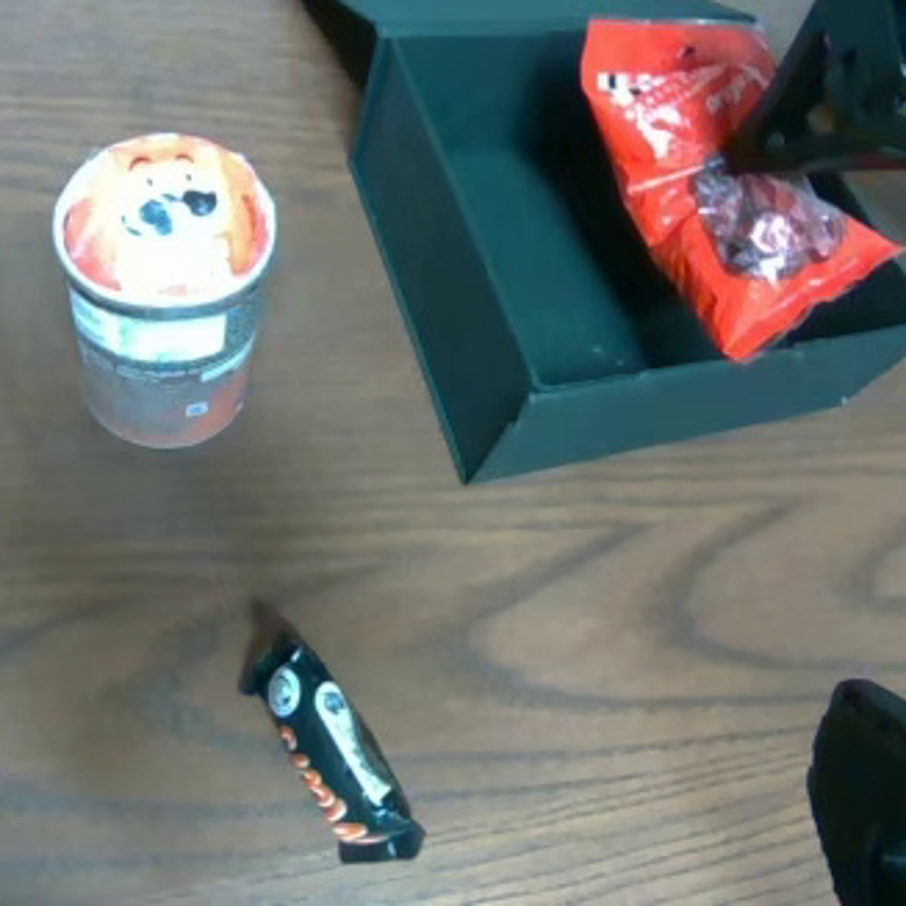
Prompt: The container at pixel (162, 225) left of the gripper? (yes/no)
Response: Yes

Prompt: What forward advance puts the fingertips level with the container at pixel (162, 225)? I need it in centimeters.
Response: 21.6

